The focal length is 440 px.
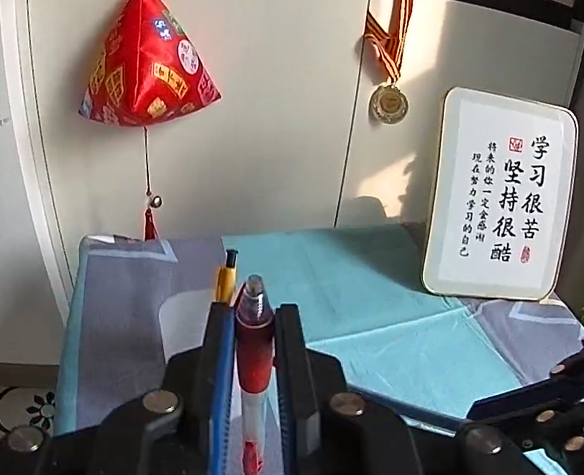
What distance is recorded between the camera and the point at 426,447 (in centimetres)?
7.1

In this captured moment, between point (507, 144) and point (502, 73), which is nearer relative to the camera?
point (507, 144)

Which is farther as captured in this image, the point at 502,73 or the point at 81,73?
the point at 502,73

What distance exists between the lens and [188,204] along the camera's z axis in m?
0.750

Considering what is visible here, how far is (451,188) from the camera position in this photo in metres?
0.476

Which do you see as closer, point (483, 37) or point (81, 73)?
point (81, 73)

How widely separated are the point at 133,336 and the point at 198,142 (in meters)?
0.379

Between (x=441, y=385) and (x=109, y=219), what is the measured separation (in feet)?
1.976

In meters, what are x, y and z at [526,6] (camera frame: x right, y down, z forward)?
(0.470, -0.438, 0.688)

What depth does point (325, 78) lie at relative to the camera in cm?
67.3

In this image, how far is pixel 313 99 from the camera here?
2.265ft

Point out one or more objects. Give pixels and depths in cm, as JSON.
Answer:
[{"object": "red pyramid ornament", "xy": [146, 66], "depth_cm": 47.0}, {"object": "red pen", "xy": [253, 347], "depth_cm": 11.9}]

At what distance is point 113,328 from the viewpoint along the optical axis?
0.405 metres

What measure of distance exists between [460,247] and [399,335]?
0.130 meters

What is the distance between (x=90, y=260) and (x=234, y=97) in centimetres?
33.6

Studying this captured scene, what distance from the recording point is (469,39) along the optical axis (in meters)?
0.684

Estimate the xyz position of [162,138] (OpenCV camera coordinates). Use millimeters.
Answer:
(-206, -156, 667)

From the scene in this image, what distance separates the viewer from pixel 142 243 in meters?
0.518
